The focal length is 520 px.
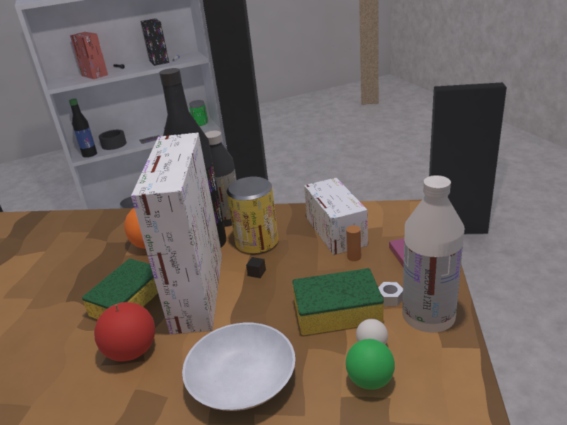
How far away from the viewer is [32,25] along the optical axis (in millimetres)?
1946

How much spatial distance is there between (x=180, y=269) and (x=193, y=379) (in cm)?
13.5

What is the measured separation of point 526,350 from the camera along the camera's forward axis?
1.82 metres

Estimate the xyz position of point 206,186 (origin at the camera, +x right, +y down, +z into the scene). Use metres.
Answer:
(-0.115, -0.039, 0.784)

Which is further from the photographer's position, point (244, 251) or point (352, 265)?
point (244, 251)

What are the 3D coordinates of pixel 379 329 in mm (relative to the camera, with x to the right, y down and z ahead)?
(118, 144, 643)

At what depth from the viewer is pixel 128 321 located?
25.85 inches

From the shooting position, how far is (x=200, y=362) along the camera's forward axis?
25.73 inches

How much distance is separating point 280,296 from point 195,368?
17.8 cm

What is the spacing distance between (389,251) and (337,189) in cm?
13.6

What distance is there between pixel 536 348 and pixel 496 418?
4.738 ft

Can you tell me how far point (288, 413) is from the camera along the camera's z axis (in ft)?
1.95

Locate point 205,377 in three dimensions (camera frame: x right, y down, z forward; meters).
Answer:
(-0.096, 0.203, 0.641)

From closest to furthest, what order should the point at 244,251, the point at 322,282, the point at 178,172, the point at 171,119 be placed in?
the point at 178,172
the point at 322,282
the point at 171,119
the point at 244,251

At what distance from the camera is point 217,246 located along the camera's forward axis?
83.0 cm

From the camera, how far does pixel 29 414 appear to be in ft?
2.06

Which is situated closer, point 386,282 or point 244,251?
point 386,282

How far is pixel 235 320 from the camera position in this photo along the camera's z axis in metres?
0.73

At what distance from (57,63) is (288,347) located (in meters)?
1.81

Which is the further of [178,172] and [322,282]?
[322,282]

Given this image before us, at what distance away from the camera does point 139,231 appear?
86.6 centimetres

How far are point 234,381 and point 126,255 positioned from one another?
36.4 cm

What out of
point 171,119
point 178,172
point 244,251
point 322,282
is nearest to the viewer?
point 178,172
